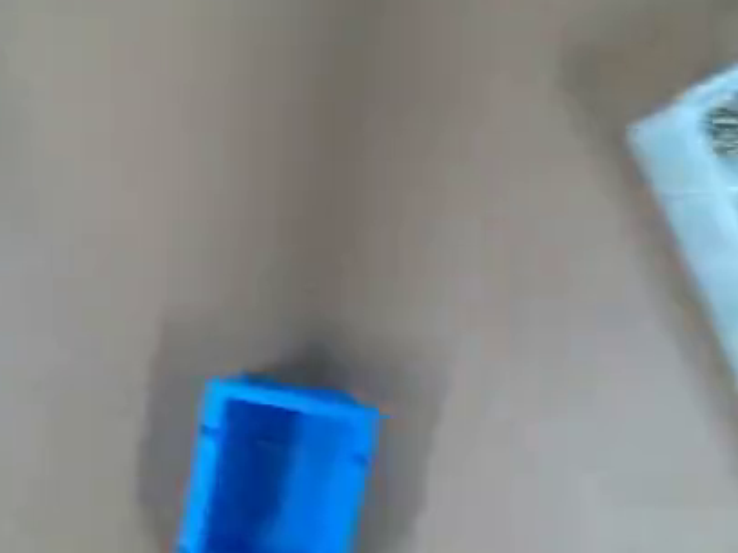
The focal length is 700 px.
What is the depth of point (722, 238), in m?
0.465
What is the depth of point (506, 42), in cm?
51.2
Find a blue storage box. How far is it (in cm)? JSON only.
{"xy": [285, 450], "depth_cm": 54.8}
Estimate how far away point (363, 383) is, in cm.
54.4
